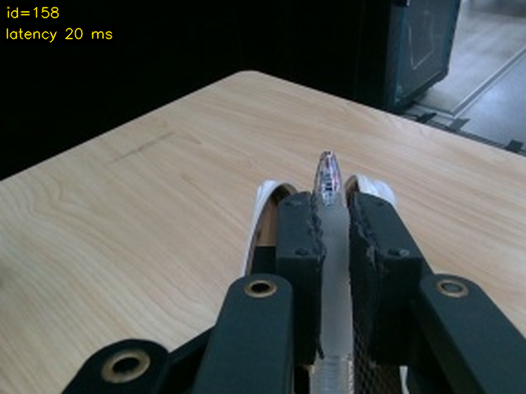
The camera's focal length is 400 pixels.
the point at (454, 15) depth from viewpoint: 1.68 metres
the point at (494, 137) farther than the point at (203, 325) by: 1.21 metres
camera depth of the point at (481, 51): 2.15 metres
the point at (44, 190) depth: 0.45 metres
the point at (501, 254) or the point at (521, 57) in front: the point at (501, 254)
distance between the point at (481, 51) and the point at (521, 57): 0.21 metres
